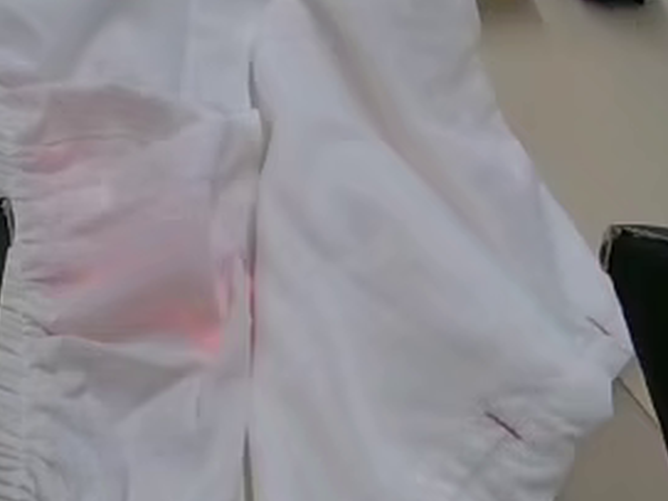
Looking at pixel (75, 302) and the shorts @ (213, 82), the one further back is the shorts @ (213, 82).
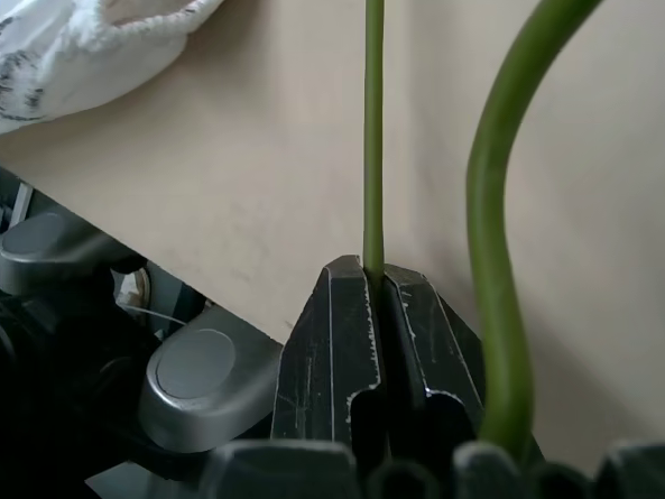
Looking at pixel (488, 29) and pixel (245, 294), the one further back is pixel (245, 294).
